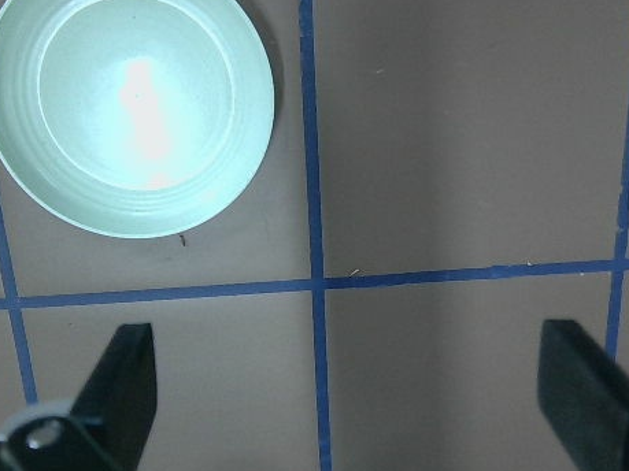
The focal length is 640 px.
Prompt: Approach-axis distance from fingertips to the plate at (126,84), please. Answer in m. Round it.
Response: That'd be 0.30 metres.

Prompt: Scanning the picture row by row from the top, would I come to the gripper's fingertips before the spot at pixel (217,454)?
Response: Yes.

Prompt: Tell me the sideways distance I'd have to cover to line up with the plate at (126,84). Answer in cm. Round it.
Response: 14 centimetres left to line up with the plate at (126,84).

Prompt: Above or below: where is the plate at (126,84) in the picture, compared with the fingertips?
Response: The plate at (126,84) appears above the fingertips in the picture.

